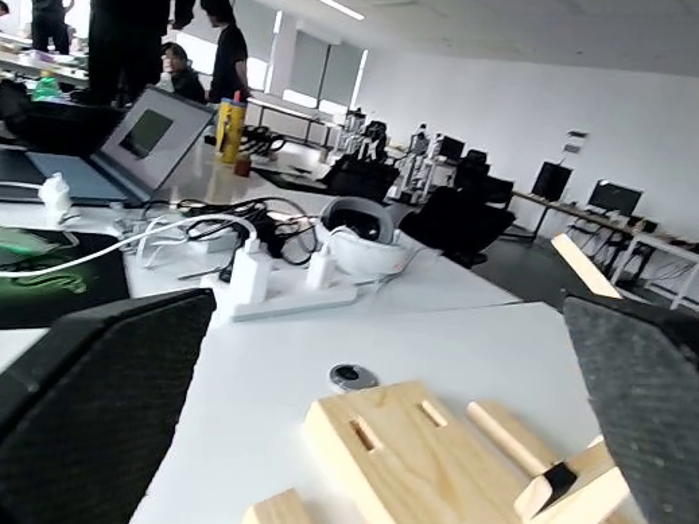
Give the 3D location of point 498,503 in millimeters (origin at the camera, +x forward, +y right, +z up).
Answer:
(308, 117, -189)

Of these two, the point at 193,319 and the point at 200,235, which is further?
the point at 200,235

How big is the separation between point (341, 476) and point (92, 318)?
30.8 cm

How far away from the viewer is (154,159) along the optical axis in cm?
89.4

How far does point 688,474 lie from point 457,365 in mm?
516

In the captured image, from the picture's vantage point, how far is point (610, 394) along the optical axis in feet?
0.23

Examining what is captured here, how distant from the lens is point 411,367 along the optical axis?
51.5cm

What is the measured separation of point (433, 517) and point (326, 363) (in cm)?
22.5

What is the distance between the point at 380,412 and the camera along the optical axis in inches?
14.74

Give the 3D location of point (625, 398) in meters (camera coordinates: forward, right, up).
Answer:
(0.066, 0.047, -0.023)

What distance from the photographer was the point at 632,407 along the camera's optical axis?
64mm

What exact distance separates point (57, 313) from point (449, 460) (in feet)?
1.40

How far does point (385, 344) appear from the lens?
55.7 centimetres

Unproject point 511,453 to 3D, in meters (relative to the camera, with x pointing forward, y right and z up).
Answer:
(0.394, 0.162, -0.192)

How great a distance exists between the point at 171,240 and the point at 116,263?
0.10 meters

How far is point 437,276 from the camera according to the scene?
2.931 ft

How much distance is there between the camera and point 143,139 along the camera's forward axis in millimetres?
948

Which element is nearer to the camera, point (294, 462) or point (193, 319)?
point (193, 319)

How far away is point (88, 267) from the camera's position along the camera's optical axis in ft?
1.84

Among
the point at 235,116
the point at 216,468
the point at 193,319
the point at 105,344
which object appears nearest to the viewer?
the point at 105,344

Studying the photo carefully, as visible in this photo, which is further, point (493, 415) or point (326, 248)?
point (326, 248)

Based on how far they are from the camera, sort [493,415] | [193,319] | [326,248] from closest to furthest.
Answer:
[193,319]
[493,415]
[326,248]

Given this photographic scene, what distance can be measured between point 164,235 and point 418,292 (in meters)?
0.45
